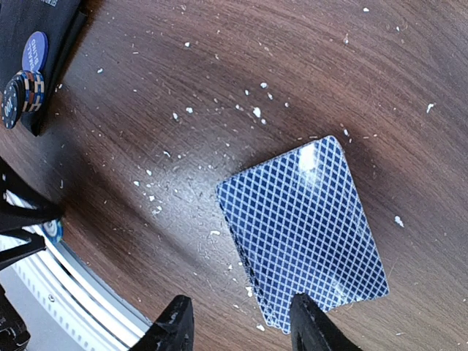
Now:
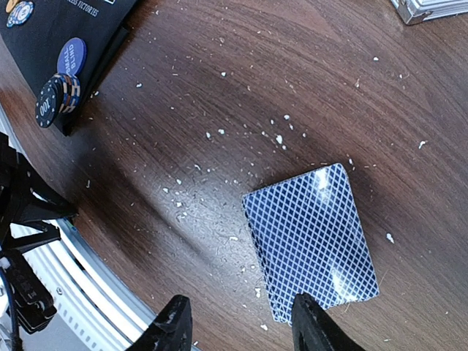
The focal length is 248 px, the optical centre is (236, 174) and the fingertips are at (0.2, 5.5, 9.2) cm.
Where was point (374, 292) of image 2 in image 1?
[383, 290]
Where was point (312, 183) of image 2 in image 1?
[300, 163]
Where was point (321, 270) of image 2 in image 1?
[319, 267]
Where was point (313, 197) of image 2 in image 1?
[302, 180]
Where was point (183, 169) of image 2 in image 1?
[152, 157]
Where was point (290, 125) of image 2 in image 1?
[269, 94]
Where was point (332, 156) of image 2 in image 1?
[322, 128]
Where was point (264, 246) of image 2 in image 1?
[245, 243]
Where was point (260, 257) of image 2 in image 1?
[243, 256]
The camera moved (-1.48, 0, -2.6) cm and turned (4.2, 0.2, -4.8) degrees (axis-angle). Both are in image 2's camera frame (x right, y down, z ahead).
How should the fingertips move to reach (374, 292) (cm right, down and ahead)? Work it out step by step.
In image 1: (383, 290)
Lens distortion: significant, but it mostly cancels in the depth
Corrected for the turn = (383, 290) rotated by (-4.2, -0.2, 4.8) degrees = (376, 325)
Parallax in y = 325 - 292 = 33 px
Pixels from centre = 325 - 174 = 151 px
Depth = (focal length × move down - pixels from centre × move ahead) / parallax = (248 × 0 - 151 × (-2.6)) / 33 = (0 - (-392.6)) / 33 = 392.6 / 33 = 11.9 cm
Right of the camera ≈ 8.1 cm
Down from the camera ≈ 6.9 cm
Offset = (right, down, depth) - fingertips = (8.1, 6.9, 11.9) - (0.2, 5.5, 9.2) = (7.9, 1.4, 2.7) cm
Would closing now pinch that exact spot? no
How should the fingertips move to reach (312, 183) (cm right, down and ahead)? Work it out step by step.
In image 1: (300, 163)
Lens distortion: too large to triangulate
Estimated depth ≈ 13.2 cm
Right of the camera ≈ 4.2 cm
Down from the camera ≈ 0.5 cm
Offset = (right, down, depth) - fingertips = (4.2, 0.5, 13.2) - (0.2, 5.5, 9.2) = (4.0, -5.0, 4.0) cm
Would closing now pinch that exact spot? no
